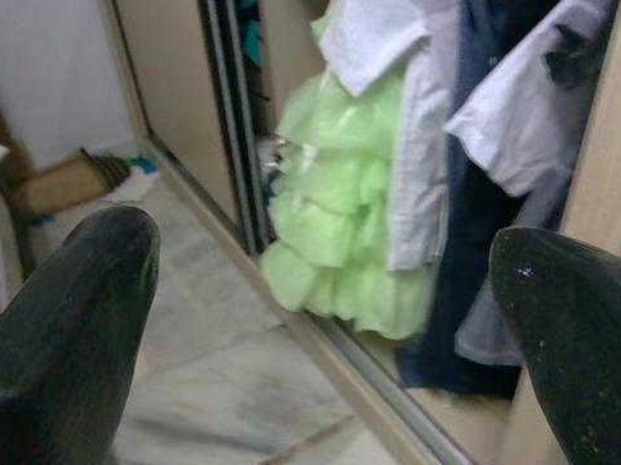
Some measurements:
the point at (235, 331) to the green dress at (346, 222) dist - 50.0 centimetres
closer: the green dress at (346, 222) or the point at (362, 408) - the green dress at (346, 222)
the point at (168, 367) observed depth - 107.1 centimetres
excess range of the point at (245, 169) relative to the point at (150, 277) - 101.2 centimetres
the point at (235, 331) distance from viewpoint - 114.9 centimetres
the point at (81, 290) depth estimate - 6.9 centimetres
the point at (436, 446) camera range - 83.3 centimetres
